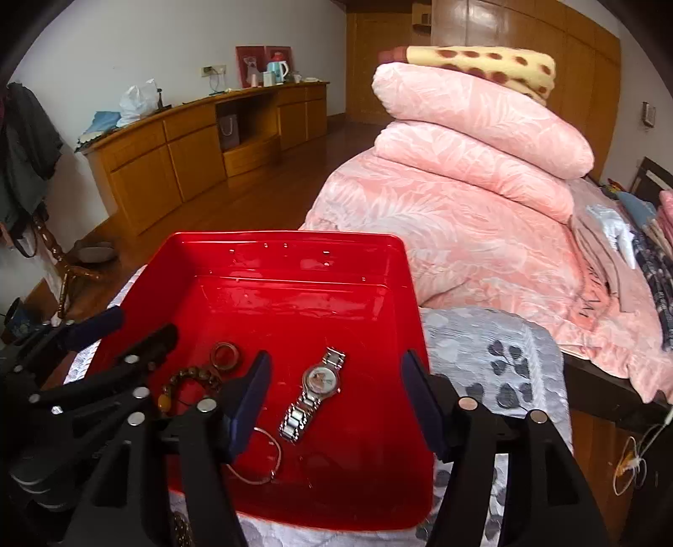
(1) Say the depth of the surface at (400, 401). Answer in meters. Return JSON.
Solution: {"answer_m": 0.190}
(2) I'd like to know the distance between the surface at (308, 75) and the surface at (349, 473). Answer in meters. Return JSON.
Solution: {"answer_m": 3.411}
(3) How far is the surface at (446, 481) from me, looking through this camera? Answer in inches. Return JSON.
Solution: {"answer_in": 5.5}
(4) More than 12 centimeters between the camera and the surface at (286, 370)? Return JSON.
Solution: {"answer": true}
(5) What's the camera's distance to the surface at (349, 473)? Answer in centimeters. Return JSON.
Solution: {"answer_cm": 15.0}
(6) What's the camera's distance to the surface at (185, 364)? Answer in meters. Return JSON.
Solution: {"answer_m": 0.206}
